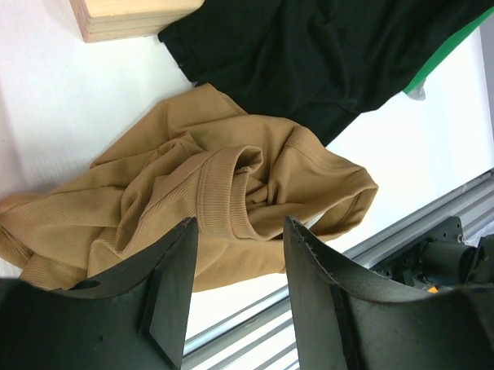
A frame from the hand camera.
<question>Camera view: the black garment @ x=317, y=56 left or right of the gripper?</question>
<answer>Right.</answer>
<question>Forward gap along the gripper's axis between gripper tips and the black garment @ x=317, y=56 (mm)?</question>
<answer>About 231mm.</answer>
